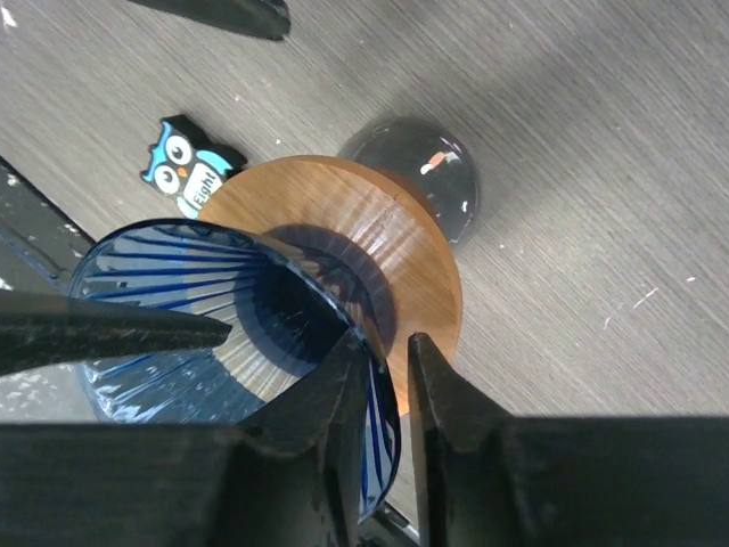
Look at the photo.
Based on this photo, what's the distance between the round wooden collar at pixel (376, 229) and the spot at pixel (383, 413)?
(A) 3.2 centimetres (B) 5.4 centimetres
B
Where along the depth axis is the round wooden collar at pixel (376, 229), counting from the camera?
(A) 14.8 centimetres (B) 31.9 centimetres (C) 68.5 centimetres
A
Tell me the distance from the viewpoint to the spot at pixel (374, 79).
(A) 13.8 centimetres (B) 7.0 centimetres (C) 27.1 centimetres
C
From the camera's point of view, is the spot at pixel (450, 80) more than 50 centimetres away?
(A) No (B) Yes
A
Relative to the camera, is the spot at pixel (183, 259) farther off than the spot at pixel (383, 413)?
(A) No (B) Yes
B
Depth-wise, which is further back, the spot at pixel (31, 152) or the spot at pixel (228, 185)?
(A) the spot at pixel (31, 152) (B) the spot at pixel (228, 185)
A
